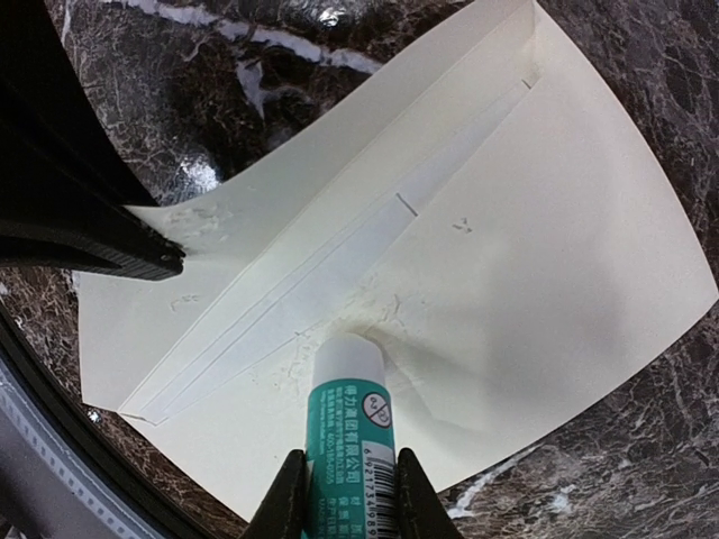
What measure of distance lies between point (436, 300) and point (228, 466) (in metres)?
0.120

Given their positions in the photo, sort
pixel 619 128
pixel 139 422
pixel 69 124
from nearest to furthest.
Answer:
pixel 69 124 → pixel 619 128 → pixel 139 422

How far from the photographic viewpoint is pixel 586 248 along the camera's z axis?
0.094 metres

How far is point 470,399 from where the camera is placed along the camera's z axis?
116mm

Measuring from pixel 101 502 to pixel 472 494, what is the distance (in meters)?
0.257

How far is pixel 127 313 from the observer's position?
138 millimetres

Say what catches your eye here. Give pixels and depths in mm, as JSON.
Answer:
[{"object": "glue stick", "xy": [346, 417], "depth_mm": 85}, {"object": "envelope", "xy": [539, 258], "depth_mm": 99}, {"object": "tabletop", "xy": [629, 91], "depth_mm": 79}]

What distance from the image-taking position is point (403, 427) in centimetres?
12.4

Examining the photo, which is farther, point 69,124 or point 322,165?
point 322,165

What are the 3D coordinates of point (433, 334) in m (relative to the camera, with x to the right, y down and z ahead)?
(0.025, 0.019, 0.112)

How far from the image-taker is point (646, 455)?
0.107 m

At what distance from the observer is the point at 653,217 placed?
3.42 inches

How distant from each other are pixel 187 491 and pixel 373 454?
153mm

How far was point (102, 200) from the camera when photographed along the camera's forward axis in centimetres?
6.2

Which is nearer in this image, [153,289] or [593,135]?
[593,135]

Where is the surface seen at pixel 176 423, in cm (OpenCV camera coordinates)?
(-7.7, 6.9, 15.2)

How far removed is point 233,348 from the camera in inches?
5.13

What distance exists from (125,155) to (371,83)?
9.3cm
